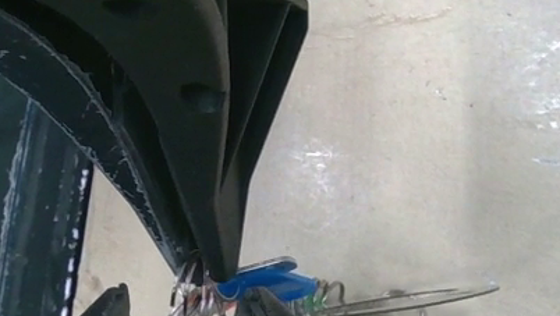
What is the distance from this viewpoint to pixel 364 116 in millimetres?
320

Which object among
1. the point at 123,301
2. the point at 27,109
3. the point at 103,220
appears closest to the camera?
the point at 123,301

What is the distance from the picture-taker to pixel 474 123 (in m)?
0.30

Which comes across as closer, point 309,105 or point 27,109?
point 309,105

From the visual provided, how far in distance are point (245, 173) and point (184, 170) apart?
3.8cm

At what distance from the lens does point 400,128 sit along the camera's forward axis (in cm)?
31.0

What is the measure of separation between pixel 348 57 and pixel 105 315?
0.24 meters

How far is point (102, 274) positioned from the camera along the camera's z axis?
1.189 feet

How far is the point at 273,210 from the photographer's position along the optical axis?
0.33 meters

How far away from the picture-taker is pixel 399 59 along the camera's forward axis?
320mm

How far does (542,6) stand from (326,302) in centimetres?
17.0

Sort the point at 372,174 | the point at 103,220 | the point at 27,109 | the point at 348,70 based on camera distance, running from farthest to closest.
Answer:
the point at 27,109
the point at 103,220
the point at 348,70
the point at 372,174

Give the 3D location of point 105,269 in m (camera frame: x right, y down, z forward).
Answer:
(-0.109, 0.069, 0.363)

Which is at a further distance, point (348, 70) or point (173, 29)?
point (348, 70)

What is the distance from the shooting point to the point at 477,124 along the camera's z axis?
0.969ft

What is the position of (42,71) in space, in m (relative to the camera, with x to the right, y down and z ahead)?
(-0.044, -0.016, 0.108)

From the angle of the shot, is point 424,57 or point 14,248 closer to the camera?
point 424,57

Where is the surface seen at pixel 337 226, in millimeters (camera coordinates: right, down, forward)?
(28, 34, 310)

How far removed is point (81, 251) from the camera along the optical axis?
37.4 centimetres

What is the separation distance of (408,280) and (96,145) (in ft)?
0.65

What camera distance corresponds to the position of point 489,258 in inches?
10.93

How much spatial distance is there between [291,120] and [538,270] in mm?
140

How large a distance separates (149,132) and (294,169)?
0.20 m
